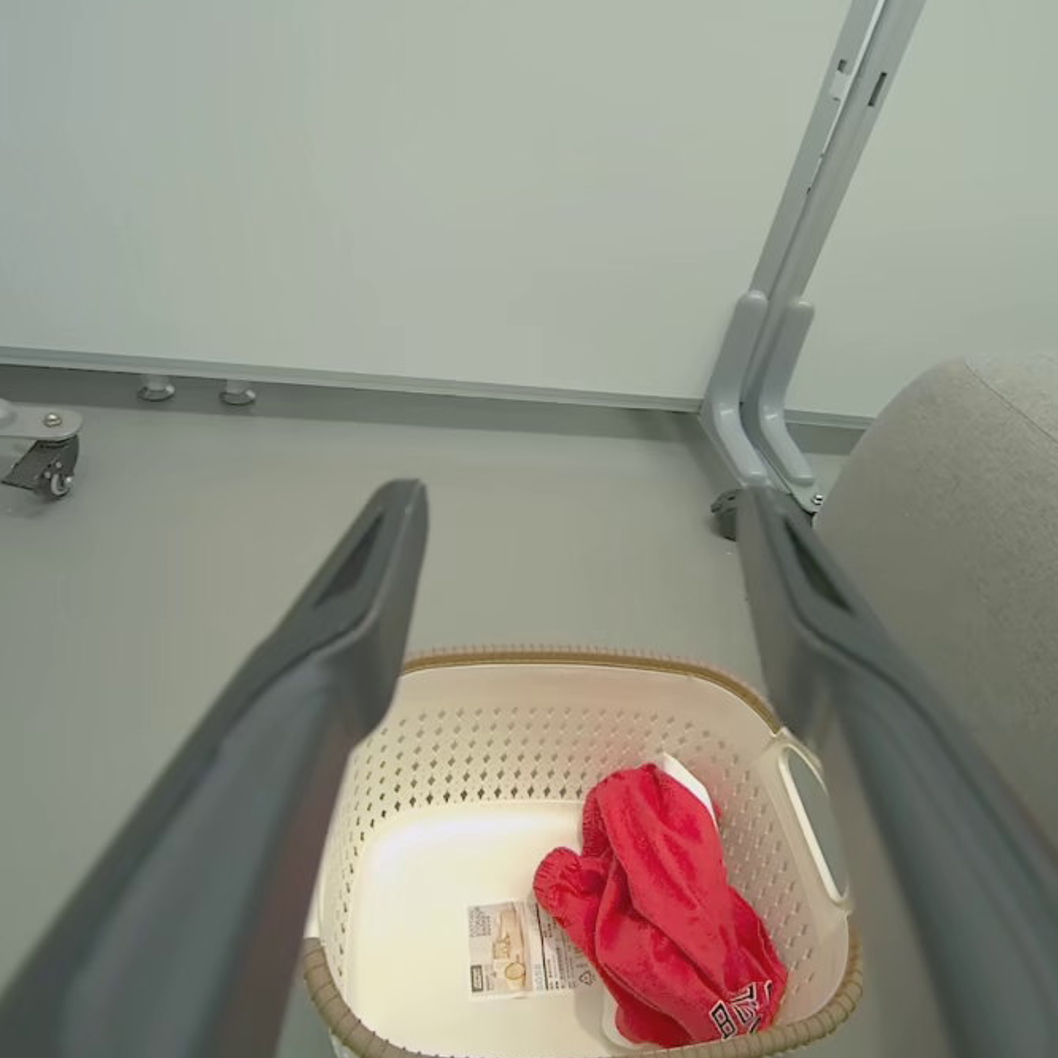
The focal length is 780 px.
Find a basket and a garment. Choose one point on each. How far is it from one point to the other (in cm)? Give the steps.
Basket: at (512, 723), depth ~ 53.9 cm
Garment: at (639, 898), depth ~ 45.1 cm
Offset across the image ~ 10.9 cm
Depth offset = 53.9 - 45.1 = 8.8 cm
Straight-line distance = sqrt(offset across the image**2 + depth offset**2) = sqrt(10.9**2 + 8.8**2) = 14.0 cm
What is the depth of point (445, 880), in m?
0.525
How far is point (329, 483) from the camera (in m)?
0.848
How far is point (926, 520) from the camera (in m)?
0.613
